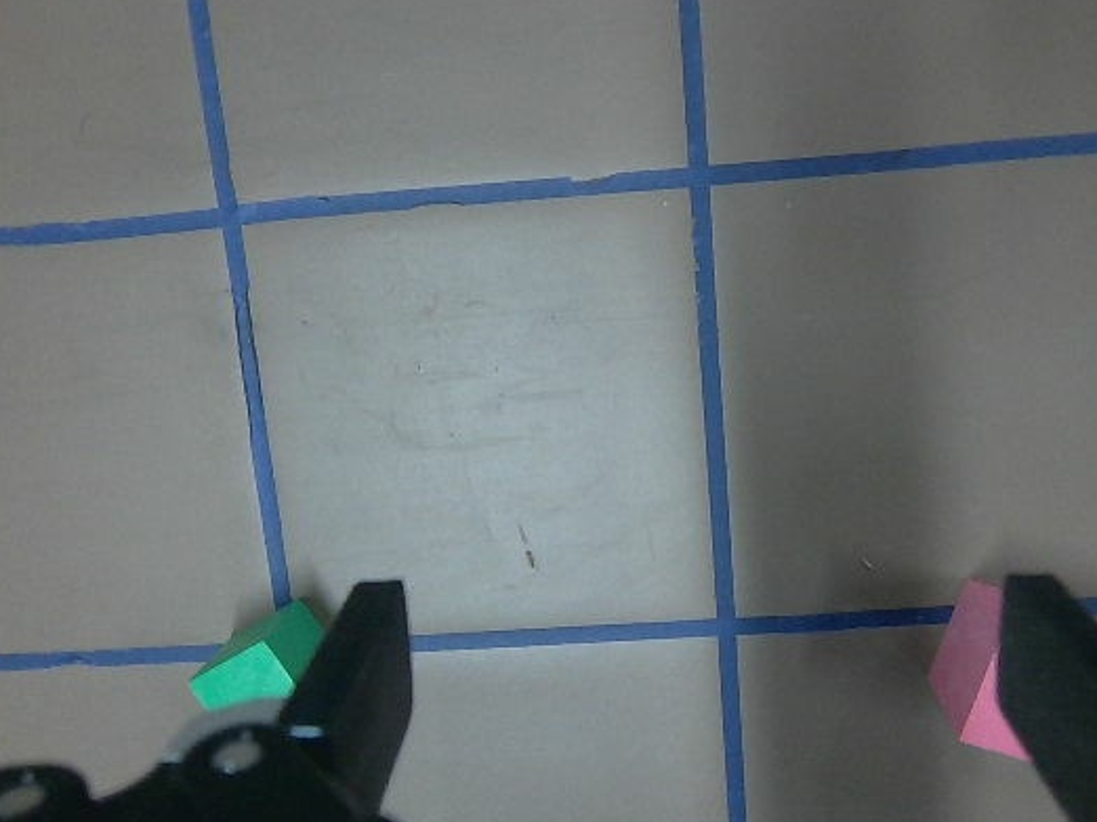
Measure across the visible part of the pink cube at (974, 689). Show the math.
Real size ≈ 7.6 cm
Opposite edges: (960, 594), (984, 747)
Size in the image = √((984 − 960)² + (747 − 594)²) = 155 px
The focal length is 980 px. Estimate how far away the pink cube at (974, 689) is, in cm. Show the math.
Distance = focal length × real size / size in the image = 980 × 7.6 / 155 = 48.1 cm
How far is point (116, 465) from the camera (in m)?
0.530
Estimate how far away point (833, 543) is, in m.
0.518
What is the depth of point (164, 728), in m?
0.557
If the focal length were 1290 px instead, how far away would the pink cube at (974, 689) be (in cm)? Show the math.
Distance = focal length × real size / size in the image = 1290 × 7.6 / 155 = 63.3 cm
